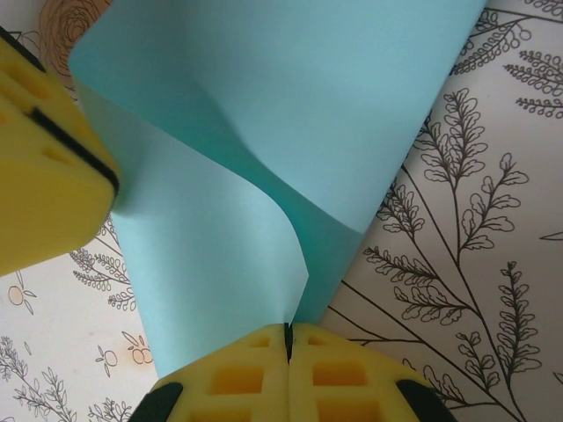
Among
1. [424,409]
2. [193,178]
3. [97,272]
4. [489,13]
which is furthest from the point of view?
[97,272]

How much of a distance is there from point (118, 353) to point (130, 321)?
0.01 meters

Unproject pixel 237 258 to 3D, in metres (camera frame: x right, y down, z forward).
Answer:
(-0.012, 0.013, 0.092)

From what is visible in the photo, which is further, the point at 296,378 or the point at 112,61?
the point at 112,61

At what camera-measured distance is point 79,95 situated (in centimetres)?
10.5

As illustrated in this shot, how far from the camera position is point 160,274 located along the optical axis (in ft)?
0.32

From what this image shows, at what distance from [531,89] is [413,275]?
0.158 ft

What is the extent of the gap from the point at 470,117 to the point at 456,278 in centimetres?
3.7

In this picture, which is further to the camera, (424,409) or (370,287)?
(370,287)

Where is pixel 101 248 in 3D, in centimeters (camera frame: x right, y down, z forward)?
(-6.3, 1.3, 11.8)

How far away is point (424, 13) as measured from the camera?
0.07 m

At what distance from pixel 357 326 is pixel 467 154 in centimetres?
5.0

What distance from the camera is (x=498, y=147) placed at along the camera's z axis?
0.247ft

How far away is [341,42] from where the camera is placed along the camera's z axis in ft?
0.27

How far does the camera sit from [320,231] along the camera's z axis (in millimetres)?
86

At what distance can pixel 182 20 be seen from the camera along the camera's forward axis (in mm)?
95

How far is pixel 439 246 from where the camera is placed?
0.08 metres
